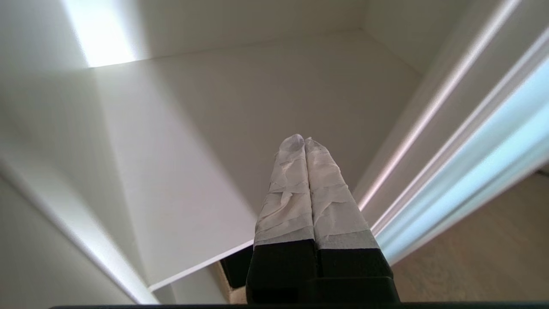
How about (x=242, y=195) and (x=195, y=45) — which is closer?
(x=242, y=195)

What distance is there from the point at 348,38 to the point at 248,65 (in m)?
0.35

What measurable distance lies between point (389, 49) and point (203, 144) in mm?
624

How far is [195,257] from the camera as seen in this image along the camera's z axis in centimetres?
34.5

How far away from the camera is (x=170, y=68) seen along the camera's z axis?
0.61 m

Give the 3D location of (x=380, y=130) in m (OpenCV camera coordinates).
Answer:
(0.207, -0.055, 0.552)

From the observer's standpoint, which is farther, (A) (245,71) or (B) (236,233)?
(A) (245,71)

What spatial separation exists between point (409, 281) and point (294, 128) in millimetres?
764

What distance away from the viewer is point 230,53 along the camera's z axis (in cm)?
68.5

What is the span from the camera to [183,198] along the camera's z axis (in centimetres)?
39.6

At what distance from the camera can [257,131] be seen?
1.657 feet

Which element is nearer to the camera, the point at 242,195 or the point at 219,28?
the point at 242,195

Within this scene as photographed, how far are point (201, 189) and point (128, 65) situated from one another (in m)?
0.38

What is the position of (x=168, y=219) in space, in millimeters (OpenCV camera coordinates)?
(-143, 82, 371)

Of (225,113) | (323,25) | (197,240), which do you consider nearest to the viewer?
(197,240)

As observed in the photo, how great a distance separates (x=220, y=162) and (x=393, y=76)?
509mm

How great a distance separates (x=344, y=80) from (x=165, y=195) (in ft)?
1.56

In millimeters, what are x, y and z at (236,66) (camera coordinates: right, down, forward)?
(-90, -216, 652)

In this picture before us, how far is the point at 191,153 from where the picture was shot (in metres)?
0.45

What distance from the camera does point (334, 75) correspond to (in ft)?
2.20

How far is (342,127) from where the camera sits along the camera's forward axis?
1.781 feet

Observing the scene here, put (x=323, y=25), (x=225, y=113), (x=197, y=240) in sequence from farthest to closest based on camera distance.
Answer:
(x=323, y=25), (x=225, y=113), (x=197, y=240)

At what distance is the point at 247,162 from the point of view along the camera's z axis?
455 mm
